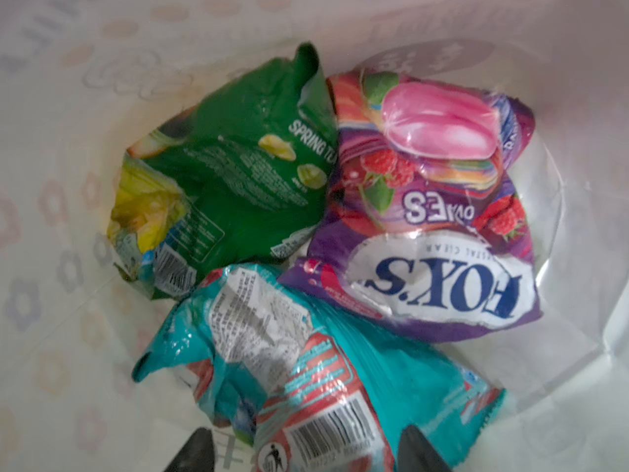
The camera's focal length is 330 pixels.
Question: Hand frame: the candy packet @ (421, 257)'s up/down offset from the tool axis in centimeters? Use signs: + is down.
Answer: -2.6

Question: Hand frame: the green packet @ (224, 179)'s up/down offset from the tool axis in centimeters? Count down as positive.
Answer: -4.9

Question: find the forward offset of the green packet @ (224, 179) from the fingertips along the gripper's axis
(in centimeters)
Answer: 8.5

